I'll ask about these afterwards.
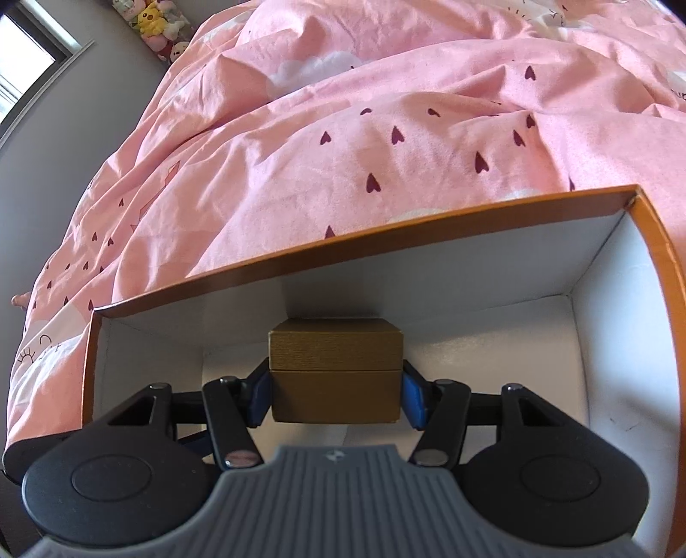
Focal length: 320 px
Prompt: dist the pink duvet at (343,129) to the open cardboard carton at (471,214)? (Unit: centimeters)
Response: 16.6

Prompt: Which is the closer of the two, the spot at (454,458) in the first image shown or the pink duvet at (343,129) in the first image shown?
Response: spot at (454,458) in the first image shown

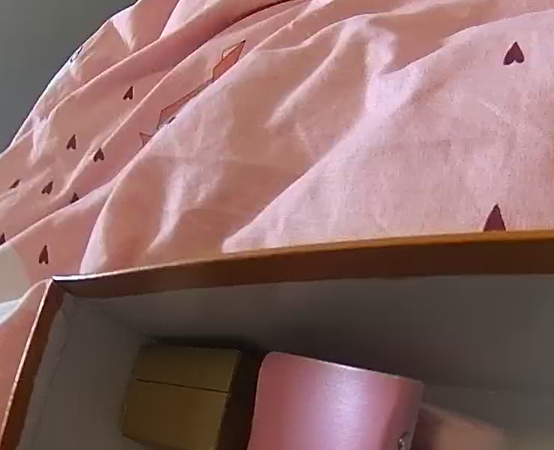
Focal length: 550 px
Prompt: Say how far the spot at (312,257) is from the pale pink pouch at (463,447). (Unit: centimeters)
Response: 6.6

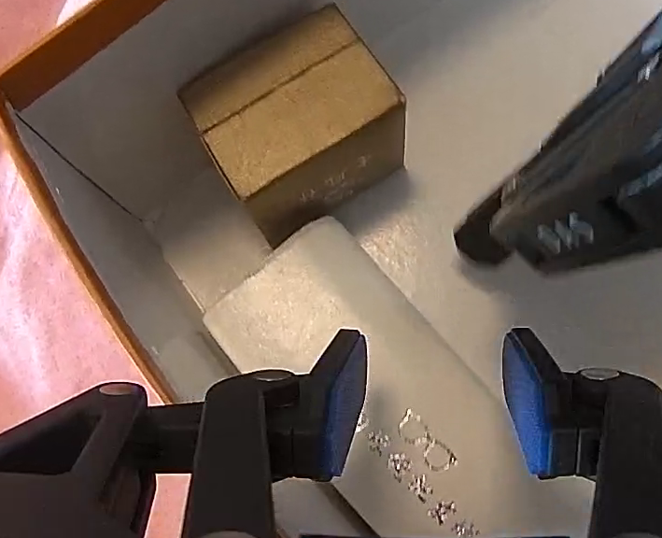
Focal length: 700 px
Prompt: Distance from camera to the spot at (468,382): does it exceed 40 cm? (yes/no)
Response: no

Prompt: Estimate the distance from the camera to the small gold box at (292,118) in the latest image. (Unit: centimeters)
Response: 20.4

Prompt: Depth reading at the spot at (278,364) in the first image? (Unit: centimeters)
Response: 12.4

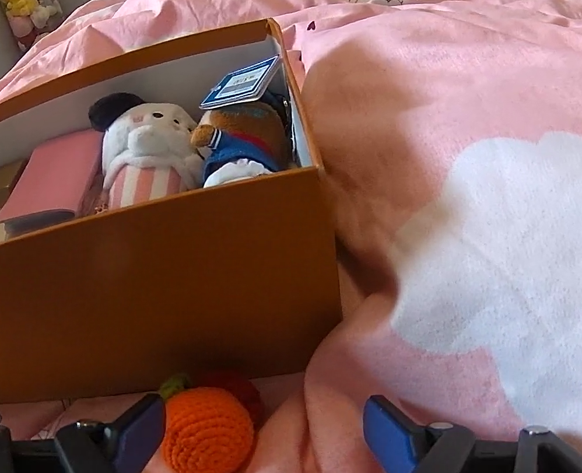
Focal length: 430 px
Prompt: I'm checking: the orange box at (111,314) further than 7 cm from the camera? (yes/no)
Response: yes

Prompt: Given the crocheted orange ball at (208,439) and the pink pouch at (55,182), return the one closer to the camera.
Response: crocheted orange ball

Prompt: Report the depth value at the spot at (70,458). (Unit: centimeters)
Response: 6.9

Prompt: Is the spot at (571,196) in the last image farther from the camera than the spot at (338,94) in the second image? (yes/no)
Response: no

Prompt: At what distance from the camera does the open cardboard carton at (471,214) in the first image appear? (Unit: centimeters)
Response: 10.2

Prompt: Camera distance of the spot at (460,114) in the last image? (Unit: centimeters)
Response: 17.1

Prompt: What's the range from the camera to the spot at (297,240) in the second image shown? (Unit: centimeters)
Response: 27.0

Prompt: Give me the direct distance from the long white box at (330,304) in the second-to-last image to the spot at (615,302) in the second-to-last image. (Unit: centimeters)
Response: 10.4

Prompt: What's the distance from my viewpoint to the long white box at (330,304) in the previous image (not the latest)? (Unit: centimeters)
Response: 22.2

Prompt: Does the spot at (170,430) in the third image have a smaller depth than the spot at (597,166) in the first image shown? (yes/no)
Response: yes

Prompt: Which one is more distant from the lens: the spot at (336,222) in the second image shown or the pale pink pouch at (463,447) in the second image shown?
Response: spot at (336,222) in the second image shown

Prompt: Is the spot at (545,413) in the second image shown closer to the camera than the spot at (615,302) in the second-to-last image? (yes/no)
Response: yes

